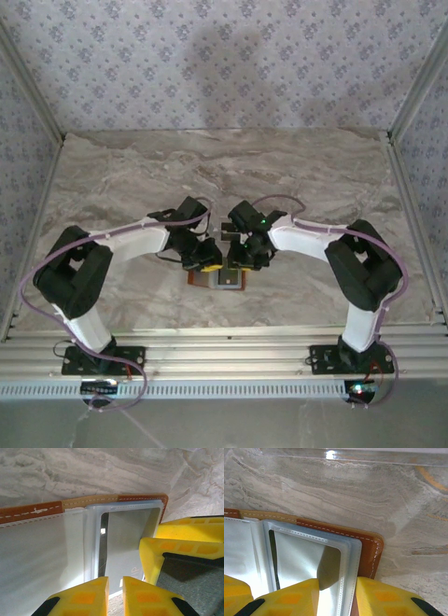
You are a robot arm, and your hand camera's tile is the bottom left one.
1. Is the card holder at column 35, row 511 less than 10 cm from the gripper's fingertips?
Yes
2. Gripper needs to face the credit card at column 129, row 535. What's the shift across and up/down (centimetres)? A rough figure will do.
right: 1, up: 2
